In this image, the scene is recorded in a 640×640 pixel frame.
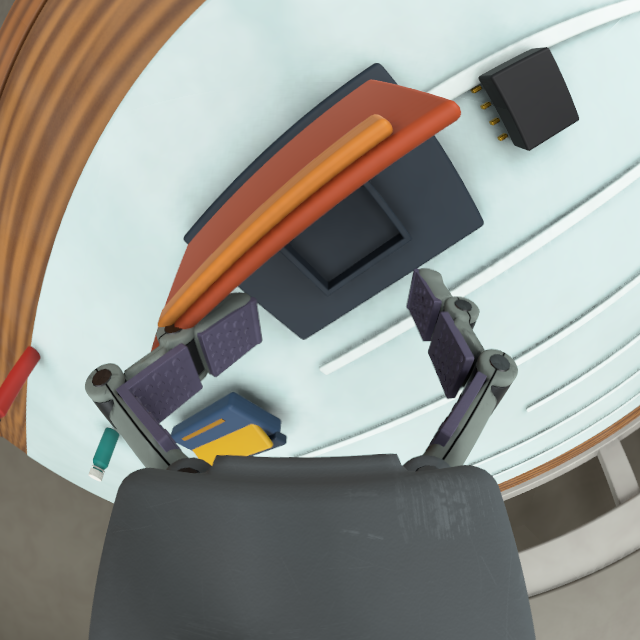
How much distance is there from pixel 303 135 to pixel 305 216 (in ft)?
0.222

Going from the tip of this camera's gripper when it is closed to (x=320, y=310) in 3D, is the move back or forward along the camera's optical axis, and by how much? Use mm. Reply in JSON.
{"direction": "forward", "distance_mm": 77}

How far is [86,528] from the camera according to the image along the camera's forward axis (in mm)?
2201

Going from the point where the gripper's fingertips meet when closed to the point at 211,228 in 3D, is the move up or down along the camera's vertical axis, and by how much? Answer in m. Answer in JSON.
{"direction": "up", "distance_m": 0.031}

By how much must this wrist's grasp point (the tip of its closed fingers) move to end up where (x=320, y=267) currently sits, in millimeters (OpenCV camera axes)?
(6, -21, 54)

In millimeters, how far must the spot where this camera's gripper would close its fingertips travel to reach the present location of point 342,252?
59

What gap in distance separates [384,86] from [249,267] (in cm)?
8.3

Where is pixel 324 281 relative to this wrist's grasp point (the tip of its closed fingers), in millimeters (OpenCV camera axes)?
(8, -12, 57)

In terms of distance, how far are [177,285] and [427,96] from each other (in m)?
0.121

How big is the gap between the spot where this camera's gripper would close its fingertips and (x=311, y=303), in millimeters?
73

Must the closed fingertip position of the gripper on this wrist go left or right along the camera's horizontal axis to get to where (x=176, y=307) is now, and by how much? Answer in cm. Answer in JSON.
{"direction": "left", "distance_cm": 4.3}

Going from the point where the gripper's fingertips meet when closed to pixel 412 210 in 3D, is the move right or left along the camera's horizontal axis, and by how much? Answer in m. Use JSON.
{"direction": "right", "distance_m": 0.061}

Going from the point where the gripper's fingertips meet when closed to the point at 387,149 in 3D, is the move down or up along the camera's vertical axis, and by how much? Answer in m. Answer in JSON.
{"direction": "up", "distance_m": 0.027}

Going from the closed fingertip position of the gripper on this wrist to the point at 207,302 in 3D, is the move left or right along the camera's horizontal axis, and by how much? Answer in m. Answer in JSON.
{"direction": "left", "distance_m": 0.030}

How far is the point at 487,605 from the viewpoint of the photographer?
0.086 feet

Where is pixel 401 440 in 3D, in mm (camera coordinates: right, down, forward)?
(110, 163, 378)

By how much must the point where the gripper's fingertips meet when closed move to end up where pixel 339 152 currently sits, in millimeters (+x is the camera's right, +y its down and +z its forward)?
(10, -27, -75)

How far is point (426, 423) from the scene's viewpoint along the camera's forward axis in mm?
350

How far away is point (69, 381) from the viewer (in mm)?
320

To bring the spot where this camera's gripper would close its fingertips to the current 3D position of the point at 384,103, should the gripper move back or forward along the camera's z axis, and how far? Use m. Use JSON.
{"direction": "back", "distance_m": 0.063}
